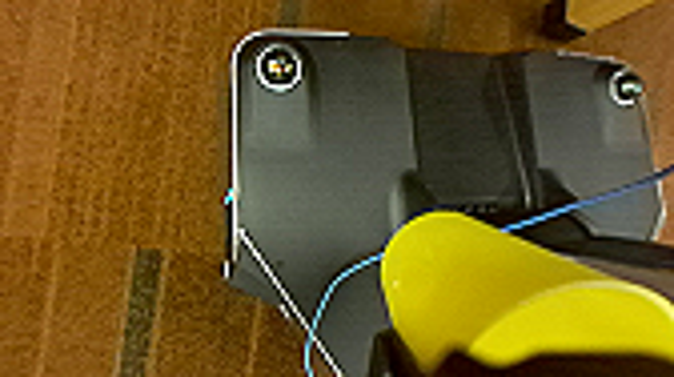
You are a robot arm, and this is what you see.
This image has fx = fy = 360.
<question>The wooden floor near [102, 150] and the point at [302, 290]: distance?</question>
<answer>That's roughly 466 mm.</answer>
